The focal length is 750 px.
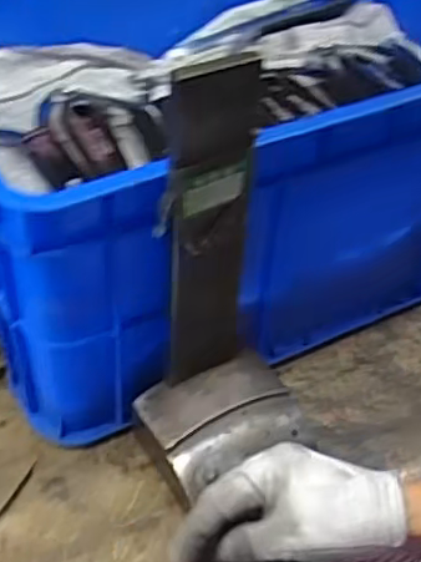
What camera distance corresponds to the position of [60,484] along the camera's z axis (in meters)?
0.488

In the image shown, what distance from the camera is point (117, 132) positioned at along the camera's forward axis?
633mm

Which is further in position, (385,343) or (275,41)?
(275,41)

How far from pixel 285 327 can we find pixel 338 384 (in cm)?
6.1

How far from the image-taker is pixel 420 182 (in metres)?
0.562

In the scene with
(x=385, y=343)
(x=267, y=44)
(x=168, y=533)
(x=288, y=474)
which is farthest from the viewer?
(x=267, y=44)

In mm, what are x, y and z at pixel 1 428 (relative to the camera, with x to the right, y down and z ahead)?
(-148, 104, 521)

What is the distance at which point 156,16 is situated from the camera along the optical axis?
78.2 centimetres

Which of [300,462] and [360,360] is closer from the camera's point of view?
[300,462]

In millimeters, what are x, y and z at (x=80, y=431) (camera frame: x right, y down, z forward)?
(-90, 104, 511)

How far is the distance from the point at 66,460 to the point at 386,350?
27.0 centimetres

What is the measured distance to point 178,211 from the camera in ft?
1.339

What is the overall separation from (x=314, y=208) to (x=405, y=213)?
0.106 meters

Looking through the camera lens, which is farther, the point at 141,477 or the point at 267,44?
the point at 267,44

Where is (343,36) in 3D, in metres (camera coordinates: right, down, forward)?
(0.131, -0.240, 0.790)

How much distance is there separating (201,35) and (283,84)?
0.131 metres

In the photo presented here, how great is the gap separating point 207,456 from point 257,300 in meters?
0.121

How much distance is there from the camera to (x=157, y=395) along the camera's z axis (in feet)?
1.629

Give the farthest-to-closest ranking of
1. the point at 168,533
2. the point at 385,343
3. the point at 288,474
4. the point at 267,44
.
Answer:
1. the point at 267,44
2. the point at 385,343
3. the point at 168,533
4. the point at 288,474

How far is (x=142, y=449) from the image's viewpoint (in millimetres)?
514

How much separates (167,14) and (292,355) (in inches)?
15.42

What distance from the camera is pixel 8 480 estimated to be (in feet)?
1.601

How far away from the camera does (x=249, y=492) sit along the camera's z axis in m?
0.409
